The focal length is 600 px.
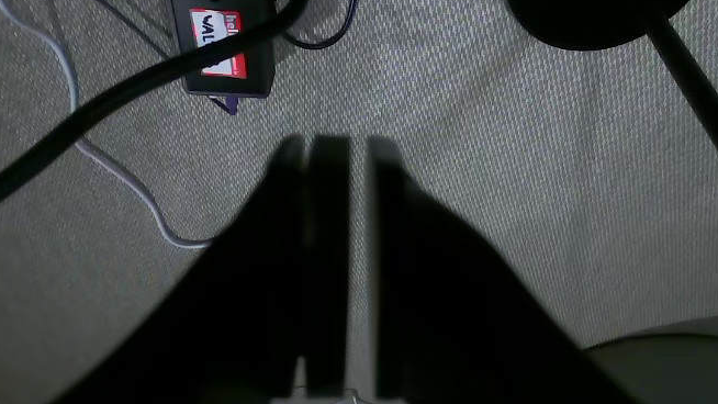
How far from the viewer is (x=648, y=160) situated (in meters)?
0.702

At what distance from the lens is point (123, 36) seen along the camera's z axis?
0.581m

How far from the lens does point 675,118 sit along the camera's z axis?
66.7 cm

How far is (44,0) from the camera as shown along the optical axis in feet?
1.828

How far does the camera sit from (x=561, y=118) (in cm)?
66.3

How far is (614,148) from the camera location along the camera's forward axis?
69.2 cm

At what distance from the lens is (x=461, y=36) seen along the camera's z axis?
59.8cm
